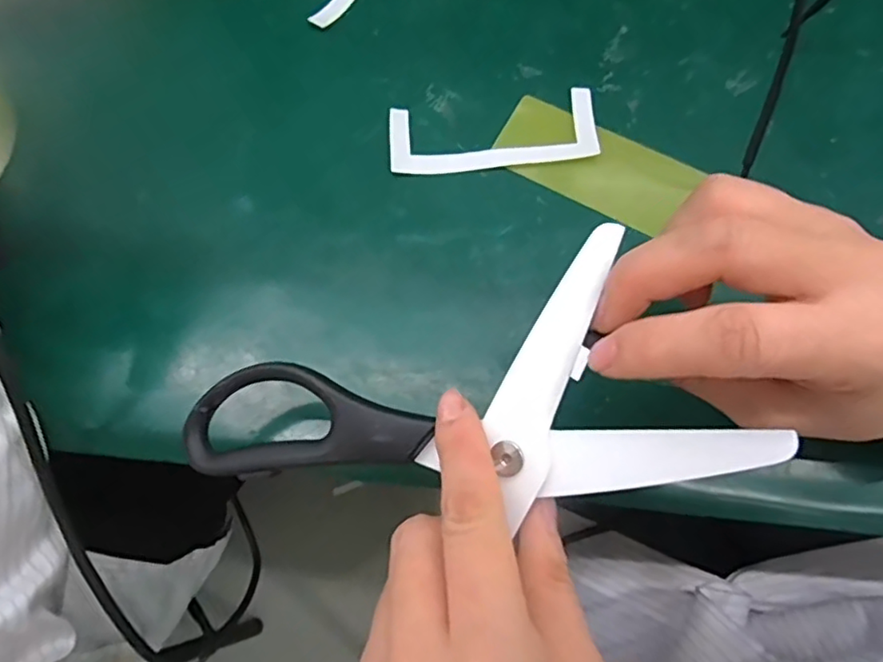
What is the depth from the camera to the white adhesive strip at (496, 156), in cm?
29.2
